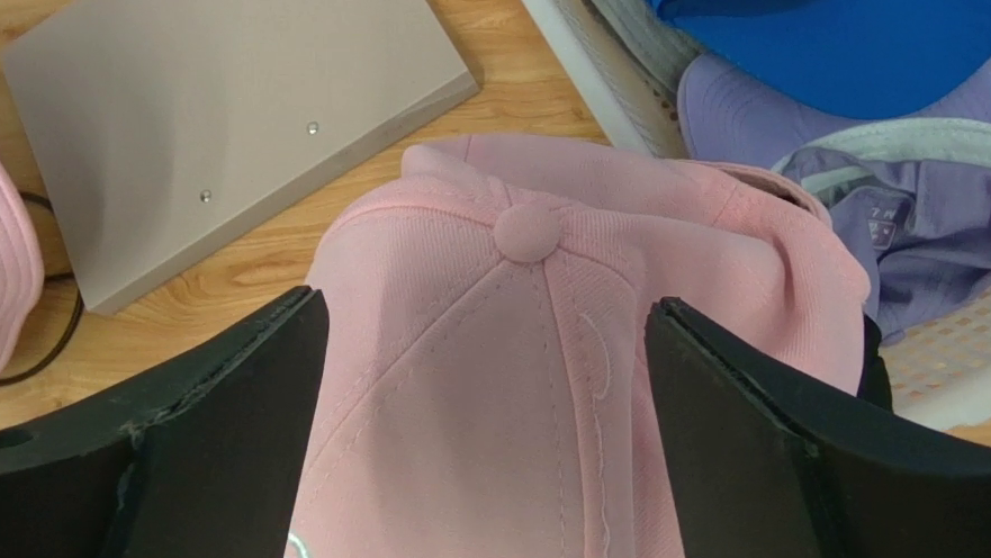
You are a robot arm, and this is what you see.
Must the lavender cap seen at column 924, row 214 go left or right to be in the horizontal centre of the picture?
left

Looking at this image, if the gripper moves 100 mm forward, will the fingertips travel beyond the lavender cap seen at column 924, row 214?
nope

